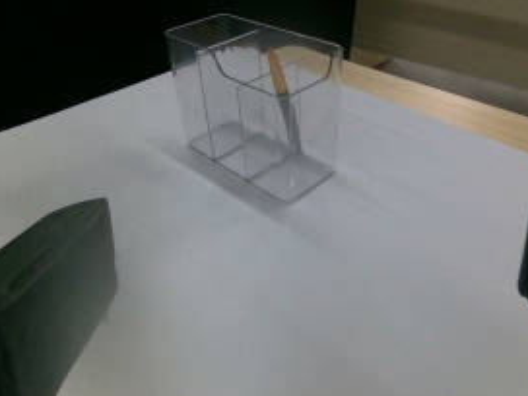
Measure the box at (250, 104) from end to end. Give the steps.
Physical span ~ 11.6 cm
Edge pixels: (246, 179), (255, 22)
Apparent span = sqrt((255 - 246)**2 + (179 - 22)**2) = 157 px
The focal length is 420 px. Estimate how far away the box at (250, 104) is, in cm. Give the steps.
Depth = focal length * physical span / apparent span = 420 * 11.6 / 157 = 31.0 cm
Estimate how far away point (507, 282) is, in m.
0.238
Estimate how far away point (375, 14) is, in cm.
162.5
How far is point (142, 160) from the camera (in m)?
0.356
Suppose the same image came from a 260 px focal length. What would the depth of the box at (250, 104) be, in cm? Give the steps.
Depth = focal length * physical span / apparent span = 260 * 11.6 / 157 = 19.2 cm
